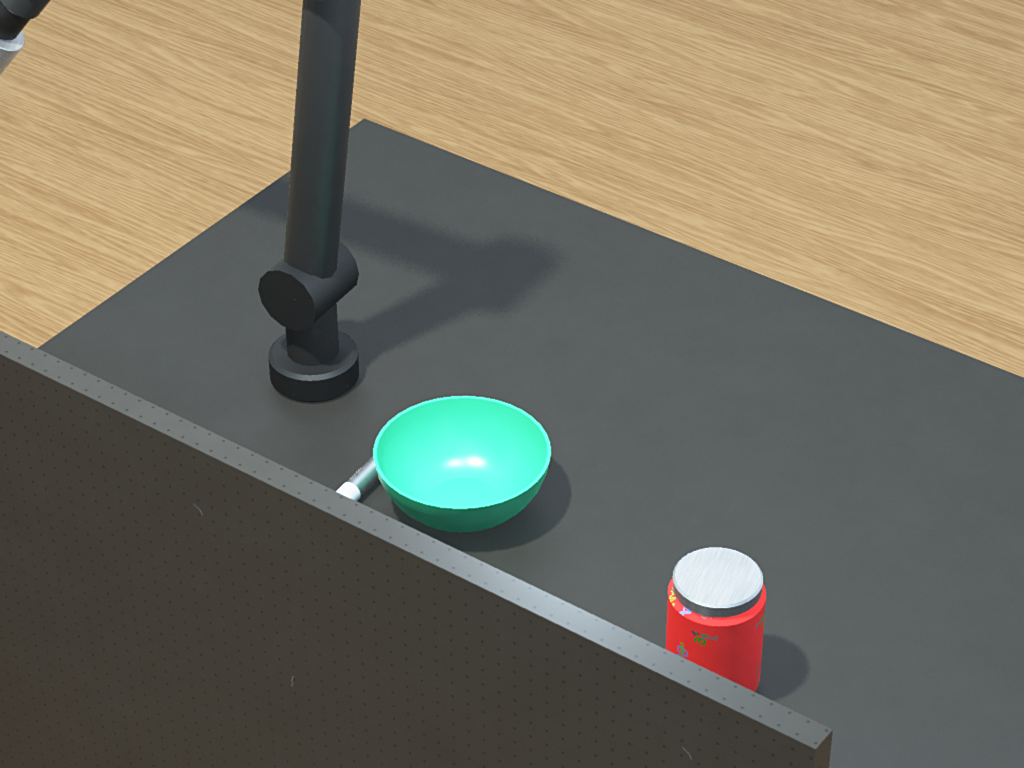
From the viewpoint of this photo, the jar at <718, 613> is 8 ft away.
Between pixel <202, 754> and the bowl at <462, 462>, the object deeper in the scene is the bowl at <462, 462>.
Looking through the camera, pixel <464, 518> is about 8 ft away.
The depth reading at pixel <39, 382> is 6 ft.
